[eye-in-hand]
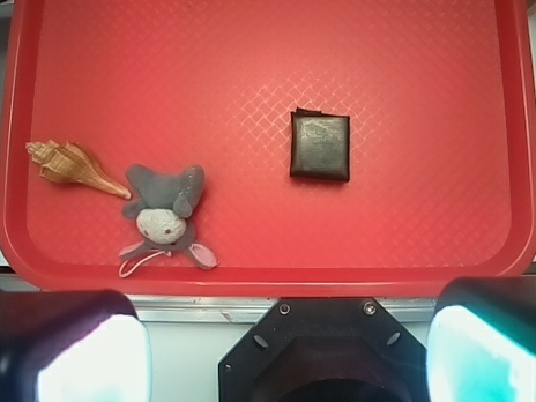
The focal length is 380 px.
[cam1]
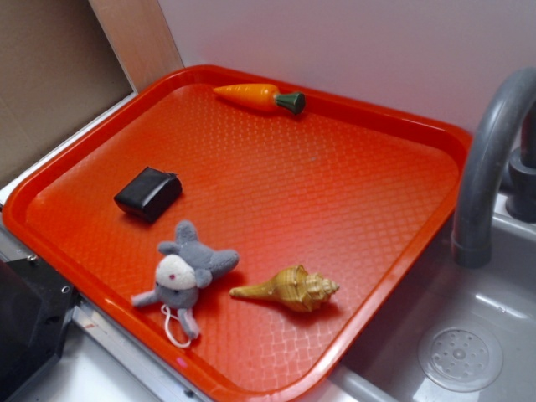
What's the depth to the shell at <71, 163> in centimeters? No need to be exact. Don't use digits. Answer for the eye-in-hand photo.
Twenty-nine centimetres.
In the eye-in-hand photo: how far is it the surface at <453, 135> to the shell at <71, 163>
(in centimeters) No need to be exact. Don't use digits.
Thirty centimetres.
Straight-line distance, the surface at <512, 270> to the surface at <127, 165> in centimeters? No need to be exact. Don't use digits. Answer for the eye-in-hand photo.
Thirty-one centimetres.
